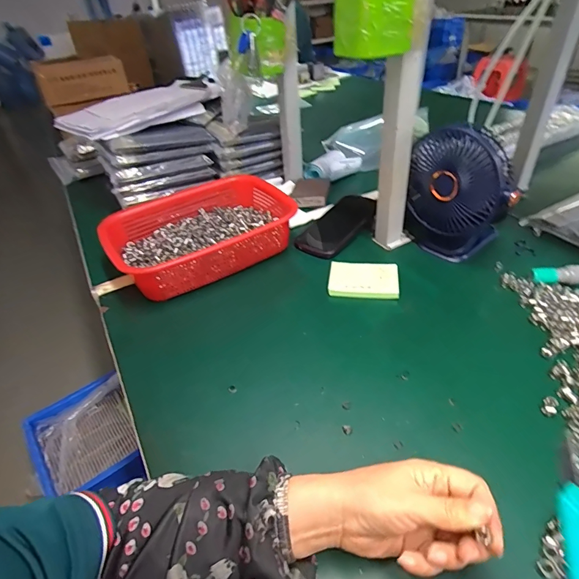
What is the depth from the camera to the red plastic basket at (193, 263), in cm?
63.5
